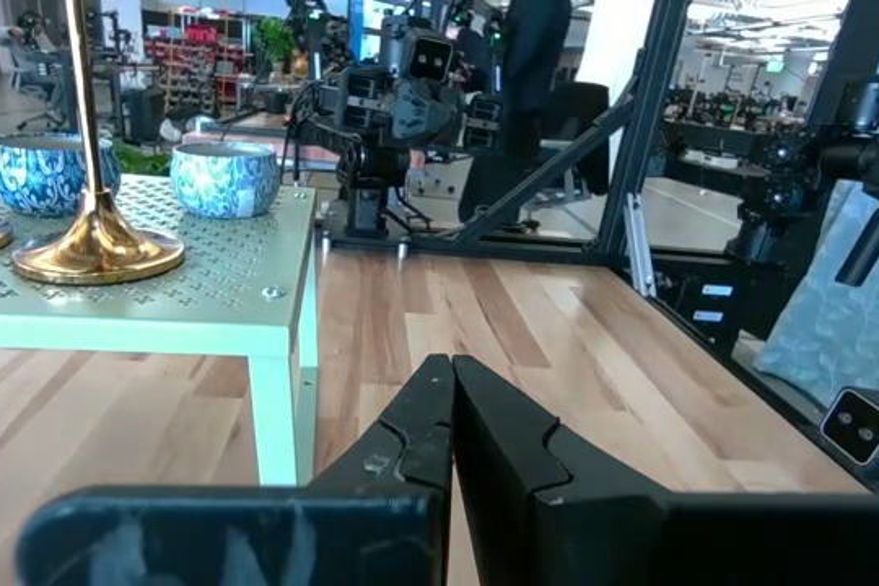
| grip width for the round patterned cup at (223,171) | 5.9 cm |
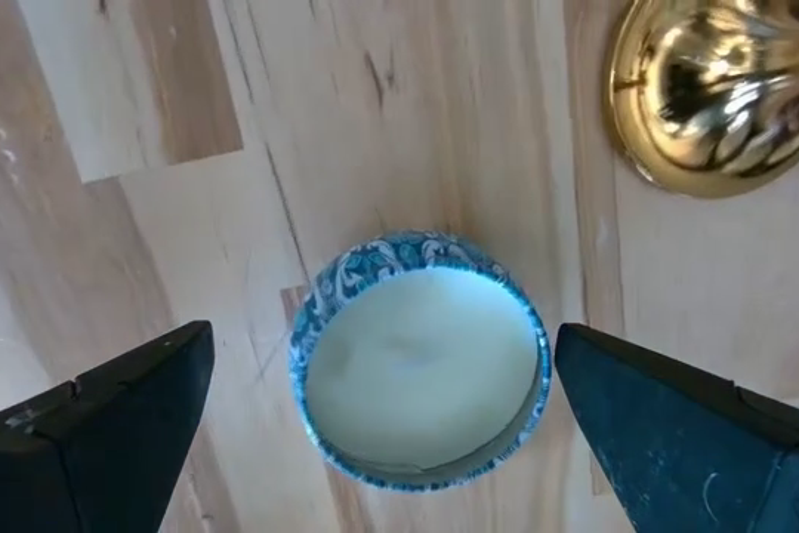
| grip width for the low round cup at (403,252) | 5.6 cm |
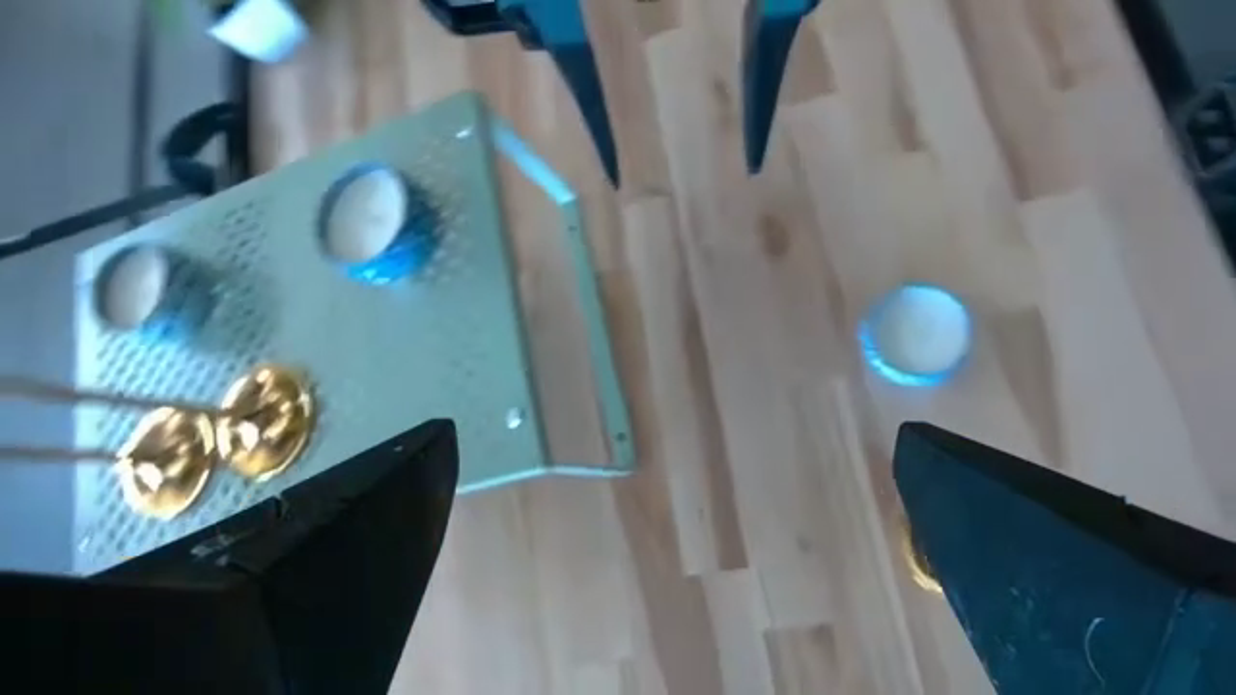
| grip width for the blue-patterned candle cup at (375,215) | 6.8 cm |
